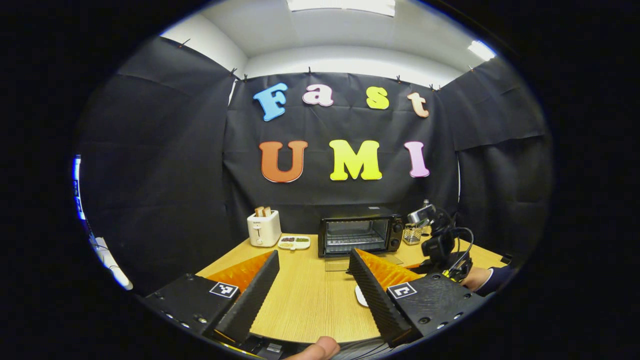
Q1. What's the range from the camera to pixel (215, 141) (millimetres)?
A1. 836 mm

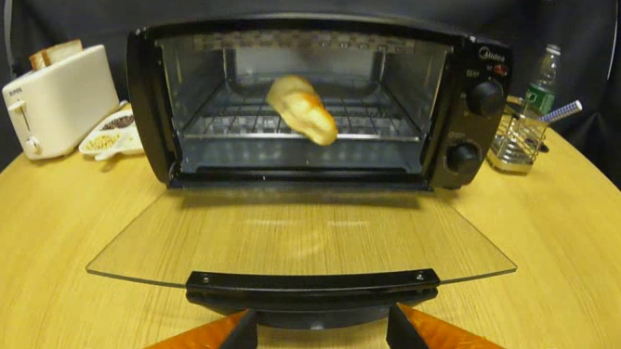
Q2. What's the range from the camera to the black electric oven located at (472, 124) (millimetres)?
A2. 240 mm

